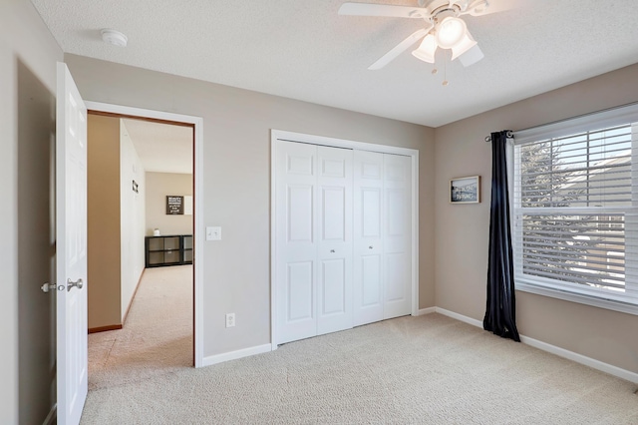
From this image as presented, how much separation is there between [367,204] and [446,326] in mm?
1669

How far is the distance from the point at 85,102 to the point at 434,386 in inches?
131

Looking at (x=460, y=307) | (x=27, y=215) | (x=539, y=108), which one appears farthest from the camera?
(x=460, y=307)

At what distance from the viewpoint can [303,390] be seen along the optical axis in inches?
88.9

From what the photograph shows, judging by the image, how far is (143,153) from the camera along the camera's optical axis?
5.54 m

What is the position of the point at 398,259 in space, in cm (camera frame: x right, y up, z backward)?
(99, -59, -383)

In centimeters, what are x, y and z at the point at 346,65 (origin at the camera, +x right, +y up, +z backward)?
(21, 113, -235)

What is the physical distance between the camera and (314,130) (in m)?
3.17

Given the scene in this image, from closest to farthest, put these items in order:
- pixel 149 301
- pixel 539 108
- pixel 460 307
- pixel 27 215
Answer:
pixel 27 215 → pixel 539 108 → pixel 460 307 → pixel 149 301

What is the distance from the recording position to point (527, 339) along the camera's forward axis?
3.00m

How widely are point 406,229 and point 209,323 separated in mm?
2504

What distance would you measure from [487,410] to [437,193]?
2579mm

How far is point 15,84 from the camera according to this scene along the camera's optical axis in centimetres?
147

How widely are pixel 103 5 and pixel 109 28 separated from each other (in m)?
0.23

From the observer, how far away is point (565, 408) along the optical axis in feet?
6.70

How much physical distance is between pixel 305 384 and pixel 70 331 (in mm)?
1572

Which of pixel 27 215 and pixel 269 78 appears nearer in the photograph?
pixel 27 215

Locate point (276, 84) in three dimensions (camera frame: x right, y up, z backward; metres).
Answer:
(-0.37, 1.13, -2.69)

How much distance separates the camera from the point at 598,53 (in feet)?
7.04

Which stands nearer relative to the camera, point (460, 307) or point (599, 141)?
point (599, 141)

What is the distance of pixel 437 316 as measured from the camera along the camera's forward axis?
12.6ft

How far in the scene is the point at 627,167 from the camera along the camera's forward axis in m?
2.38
